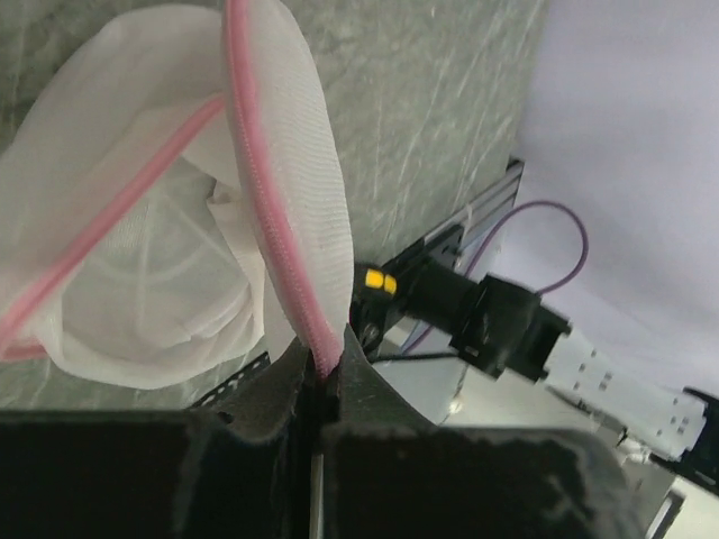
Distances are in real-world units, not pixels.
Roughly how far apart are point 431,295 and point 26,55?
14.95 inches

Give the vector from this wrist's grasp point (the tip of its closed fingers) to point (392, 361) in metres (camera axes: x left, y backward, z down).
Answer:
(-0.047, -0.414, 0.088)

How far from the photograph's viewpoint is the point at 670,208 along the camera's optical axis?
23.42 inches

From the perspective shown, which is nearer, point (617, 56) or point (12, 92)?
point (12, 92)

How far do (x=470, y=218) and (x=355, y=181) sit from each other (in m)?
0.273

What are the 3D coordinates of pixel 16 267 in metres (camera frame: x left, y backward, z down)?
(0.114, -0.157, -0.001)

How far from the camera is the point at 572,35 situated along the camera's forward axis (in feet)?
1.897

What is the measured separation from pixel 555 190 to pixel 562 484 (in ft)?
2.315

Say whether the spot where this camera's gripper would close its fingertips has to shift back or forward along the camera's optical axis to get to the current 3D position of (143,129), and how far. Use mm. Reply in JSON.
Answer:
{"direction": "forward", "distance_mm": 28}

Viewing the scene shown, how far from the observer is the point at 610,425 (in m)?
0.464

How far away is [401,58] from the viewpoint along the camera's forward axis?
0.341 metres

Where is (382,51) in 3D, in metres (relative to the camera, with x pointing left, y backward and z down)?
(-0.015, -0.320, -0.144)

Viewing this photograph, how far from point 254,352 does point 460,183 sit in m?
0.302

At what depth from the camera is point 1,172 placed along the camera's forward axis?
0.544 feet

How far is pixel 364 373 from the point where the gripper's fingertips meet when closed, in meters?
0.052

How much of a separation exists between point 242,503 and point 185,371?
22.1 cm

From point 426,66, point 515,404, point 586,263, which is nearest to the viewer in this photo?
point 426,66

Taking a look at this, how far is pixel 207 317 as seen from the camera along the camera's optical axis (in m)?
0.253

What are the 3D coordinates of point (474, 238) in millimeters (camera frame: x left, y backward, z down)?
(-151, -640, -40)

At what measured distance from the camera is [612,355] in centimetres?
72.7

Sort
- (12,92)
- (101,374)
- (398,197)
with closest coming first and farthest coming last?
(12,92)
(101,374)
(398,197)

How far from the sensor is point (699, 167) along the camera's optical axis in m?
0.559

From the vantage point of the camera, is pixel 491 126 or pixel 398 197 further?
pixel 491 126

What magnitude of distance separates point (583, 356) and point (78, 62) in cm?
43.6

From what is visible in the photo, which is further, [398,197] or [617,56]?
[617,56]

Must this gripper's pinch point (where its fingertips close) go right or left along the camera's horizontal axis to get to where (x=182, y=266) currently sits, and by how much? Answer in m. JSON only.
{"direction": "left", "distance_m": 0.079}

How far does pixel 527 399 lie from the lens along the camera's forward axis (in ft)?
3.444
